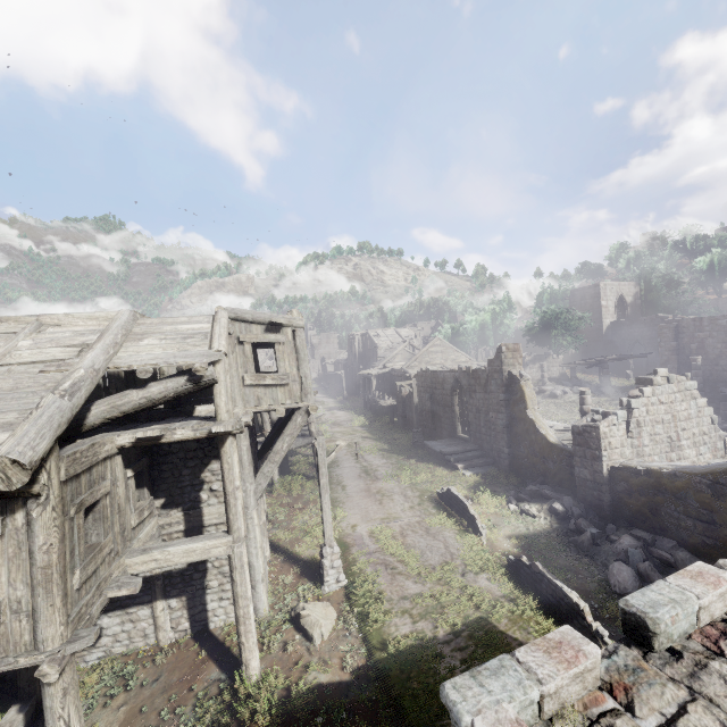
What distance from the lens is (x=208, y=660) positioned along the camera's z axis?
9602mm

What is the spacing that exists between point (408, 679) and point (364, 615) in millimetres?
2213

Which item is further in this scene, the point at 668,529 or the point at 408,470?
the point at 408,470

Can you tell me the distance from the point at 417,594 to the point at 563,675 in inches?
361

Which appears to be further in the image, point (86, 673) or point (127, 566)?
point (86, 673)

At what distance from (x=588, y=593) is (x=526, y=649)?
1038 cm

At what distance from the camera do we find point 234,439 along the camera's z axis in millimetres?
8859

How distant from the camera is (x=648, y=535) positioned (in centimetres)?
1205

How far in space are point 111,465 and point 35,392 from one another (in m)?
2.10

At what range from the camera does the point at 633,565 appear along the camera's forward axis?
37.4 ft

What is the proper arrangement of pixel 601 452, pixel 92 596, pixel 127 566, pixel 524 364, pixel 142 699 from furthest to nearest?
pixel 524 364, pixel 601 452, pixel 142 699, pixel 127 566, pixel 92 596

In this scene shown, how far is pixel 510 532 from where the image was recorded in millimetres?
14102

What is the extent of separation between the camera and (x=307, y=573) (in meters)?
12.6

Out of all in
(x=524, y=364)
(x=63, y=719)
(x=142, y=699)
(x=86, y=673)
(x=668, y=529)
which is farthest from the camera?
(x=524, y=364)

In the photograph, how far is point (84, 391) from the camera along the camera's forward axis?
679 cm

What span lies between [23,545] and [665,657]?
8.35 metres

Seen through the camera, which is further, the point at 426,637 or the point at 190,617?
the point at 190,617

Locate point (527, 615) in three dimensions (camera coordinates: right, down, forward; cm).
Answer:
(450, 689, 996)

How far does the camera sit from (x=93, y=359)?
7.51 m

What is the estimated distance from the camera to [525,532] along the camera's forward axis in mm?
13992

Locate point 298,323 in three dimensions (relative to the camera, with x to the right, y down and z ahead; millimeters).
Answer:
(-2052, -1267, 11422)

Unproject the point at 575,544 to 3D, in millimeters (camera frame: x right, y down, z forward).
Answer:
(7604, 6503, 13047)

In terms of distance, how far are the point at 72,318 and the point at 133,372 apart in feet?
6.80
